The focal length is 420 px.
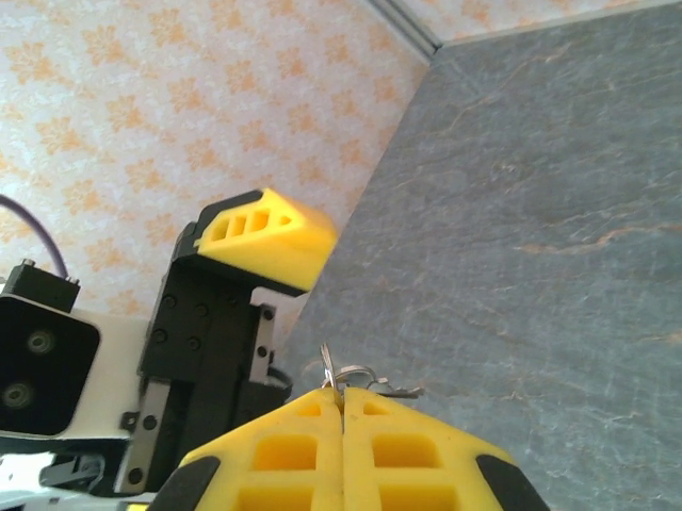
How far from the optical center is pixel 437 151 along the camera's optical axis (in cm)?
66.7

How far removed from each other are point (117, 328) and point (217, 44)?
0.609m

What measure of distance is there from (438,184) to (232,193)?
1.157ft

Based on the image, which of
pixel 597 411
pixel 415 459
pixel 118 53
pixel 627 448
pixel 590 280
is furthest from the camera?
pixel 118 53

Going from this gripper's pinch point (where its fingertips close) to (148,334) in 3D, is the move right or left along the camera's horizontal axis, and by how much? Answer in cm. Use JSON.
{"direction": "left", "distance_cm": 8.6}

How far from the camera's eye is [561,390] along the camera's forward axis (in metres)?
0.394

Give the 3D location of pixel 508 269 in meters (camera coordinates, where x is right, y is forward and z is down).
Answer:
(0.192, 0.487, 0.021)

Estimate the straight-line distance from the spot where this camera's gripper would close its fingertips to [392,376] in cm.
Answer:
48.9

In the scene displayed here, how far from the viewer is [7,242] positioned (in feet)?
1.904

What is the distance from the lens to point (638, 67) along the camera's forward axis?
45.7 cm

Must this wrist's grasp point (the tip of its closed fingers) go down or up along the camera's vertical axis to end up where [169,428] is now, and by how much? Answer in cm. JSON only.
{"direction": "down", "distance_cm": 4.1}

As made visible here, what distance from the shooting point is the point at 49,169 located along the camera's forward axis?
593 millimetres

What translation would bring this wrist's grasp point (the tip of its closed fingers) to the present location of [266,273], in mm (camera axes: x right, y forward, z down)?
(-36, 98, -26)

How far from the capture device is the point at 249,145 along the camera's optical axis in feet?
2.373

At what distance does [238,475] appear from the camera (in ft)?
0.195

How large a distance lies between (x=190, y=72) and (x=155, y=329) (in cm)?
58.7

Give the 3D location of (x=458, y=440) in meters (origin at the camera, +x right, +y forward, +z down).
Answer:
(0.019, 0.068, 0.031)

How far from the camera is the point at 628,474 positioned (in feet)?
1.089

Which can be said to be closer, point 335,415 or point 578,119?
point 335,415

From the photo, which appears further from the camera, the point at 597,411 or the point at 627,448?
the point at 597,411

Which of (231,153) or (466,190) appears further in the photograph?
(231,153)

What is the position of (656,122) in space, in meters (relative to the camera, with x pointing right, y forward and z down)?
(0.316, 0.419, -0.131)

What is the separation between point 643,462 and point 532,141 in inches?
14.58

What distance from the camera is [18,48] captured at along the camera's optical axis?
1.782ft

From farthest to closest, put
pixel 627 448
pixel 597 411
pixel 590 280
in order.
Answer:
pixel 590 280 → pixel 597 411 → pixel 627 448

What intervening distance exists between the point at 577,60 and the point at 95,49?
25.64 inches

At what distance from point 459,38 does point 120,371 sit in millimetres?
780
